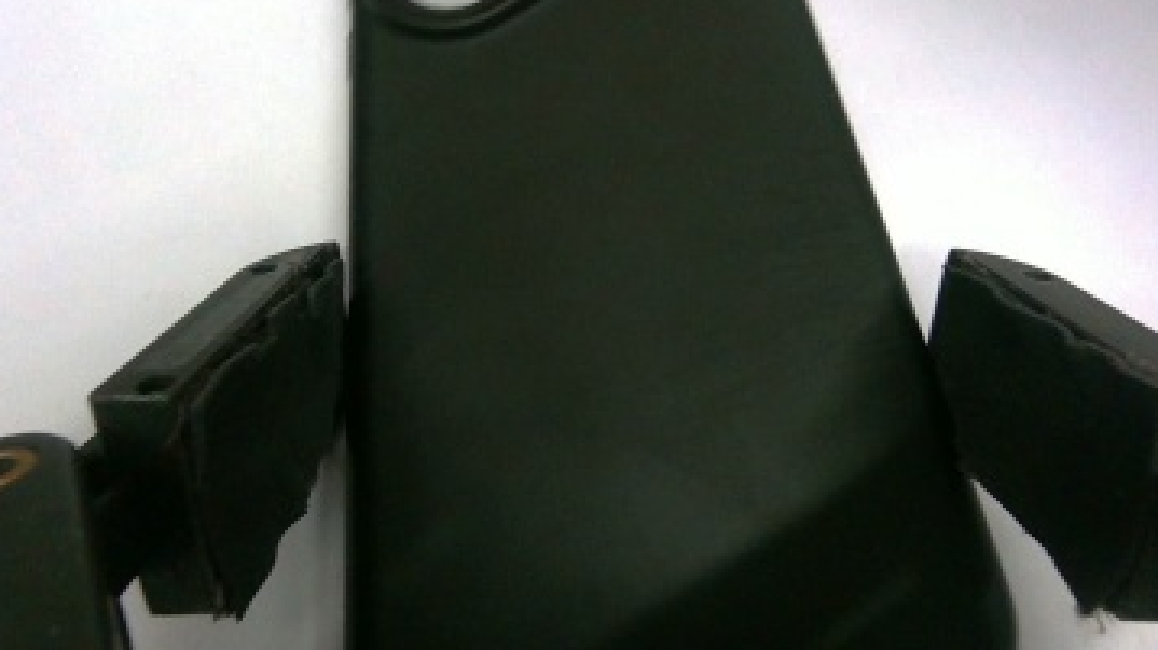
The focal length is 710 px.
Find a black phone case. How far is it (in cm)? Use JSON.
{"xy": [651, 451], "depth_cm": 8.2}
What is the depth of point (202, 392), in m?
0.062
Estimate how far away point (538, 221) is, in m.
0.094
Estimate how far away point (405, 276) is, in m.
0.092
